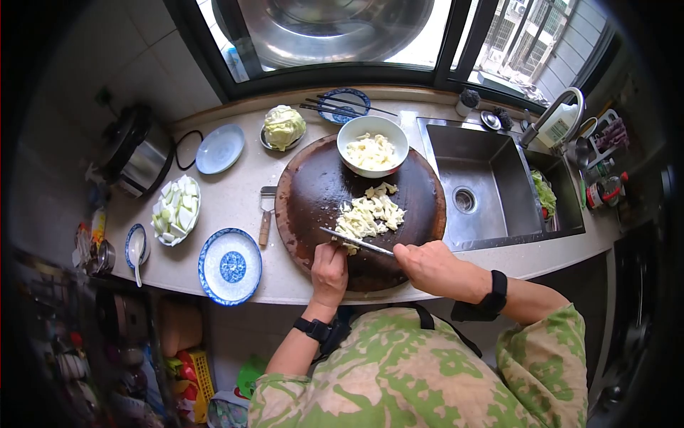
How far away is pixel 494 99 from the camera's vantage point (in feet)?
1.82

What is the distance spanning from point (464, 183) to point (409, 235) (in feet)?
1.51

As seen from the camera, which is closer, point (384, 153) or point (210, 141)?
point (384, 153)

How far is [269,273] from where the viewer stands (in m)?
0.48

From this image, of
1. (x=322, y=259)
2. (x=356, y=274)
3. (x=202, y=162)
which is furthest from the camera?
(x=202, y=162)

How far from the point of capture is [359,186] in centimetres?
48.0

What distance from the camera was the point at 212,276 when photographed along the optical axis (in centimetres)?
46.7

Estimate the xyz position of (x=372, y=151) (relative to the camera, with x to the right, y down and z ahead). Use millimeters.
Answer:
(68, -154, 466)

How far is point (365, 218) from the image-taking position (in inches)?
17.54

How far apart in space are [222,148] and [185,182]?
16.9cm

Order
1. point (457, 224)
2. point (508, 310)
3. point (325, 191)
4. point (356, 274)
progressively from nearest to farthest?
point (508, 310) < point (356, 274) < point (325, 191) < point (457, 224)

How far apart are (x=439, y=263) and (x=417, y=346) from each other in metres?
0.13

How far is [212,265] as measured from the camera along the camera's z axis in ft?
1.56

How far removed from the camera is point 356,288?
0.43 m

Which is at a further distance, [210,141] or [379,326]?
[210,141]

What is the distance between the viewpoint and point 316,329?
0.36 metres

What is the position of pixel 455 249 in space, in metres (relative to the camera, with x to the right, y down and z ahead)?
(0.275, 0.068, 0.475)

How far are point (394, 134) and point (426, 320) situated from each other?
40.8 cm

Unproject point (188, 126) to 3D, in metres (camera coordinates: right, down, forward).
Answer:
(-0.557, -0.345, 0.600)

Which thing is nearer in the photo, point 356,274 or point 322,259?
point 322,259

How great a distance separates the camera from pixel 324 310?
37.8 cm

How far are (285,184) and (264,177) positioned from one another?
0.342 feet

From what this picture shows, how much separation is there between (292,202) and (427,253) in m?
0.31
